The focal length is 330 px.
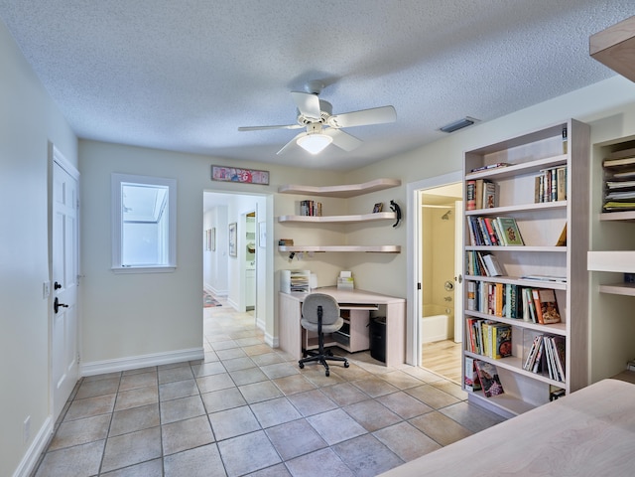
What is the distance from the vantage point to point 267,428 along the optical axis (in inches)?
97.9

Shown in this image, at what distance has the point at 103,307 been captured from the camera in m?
3.57

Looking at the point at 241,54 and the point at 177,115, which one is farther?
the point at 177,115

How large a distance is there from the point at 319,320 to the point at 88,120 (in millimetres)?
2858

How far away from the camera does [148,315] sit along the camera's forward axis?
12.3 ft

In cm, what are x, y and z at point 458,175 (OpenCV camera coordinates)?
(135, -60, 320)

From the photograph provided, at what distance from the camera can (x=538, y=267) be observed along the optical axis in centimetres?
257

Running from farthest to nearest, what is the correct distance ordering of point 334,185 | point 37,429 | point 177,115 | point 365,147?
point 334,185 > point 365,147 > point 177,115 > point 37,429

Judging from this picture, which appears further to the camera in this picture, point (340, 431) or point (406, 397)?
point (406, 397)

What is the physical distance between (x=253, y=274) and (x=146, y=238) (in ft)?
9.60

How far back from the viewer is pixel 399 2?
5.01 ft

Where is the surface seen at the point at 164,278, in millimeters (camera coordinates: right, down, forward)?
(-1759, 461, 3840)

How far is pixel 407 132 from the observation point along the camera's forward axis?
10.6 ft

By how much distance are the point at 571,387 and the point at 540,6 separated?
2191mm

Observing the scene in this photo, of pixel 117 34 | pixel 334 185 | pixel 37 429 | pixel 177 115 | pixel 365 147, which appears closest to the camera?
pixel 117 34

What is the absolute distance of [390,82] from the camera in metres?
2.26

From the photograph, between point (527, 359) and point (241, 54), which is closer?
point (241, 54)

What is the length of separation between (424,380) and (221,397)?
1.97 metres

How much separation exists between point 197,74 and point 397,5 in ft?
4.18

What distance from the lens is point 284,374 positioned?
3.52 metres

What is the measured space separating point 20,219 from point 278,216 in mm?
2829

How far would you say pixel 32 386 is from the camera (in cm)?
208

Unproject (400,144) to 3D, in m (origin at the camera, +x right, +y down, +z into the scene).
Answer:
(0.89, -1.01, 3.60)
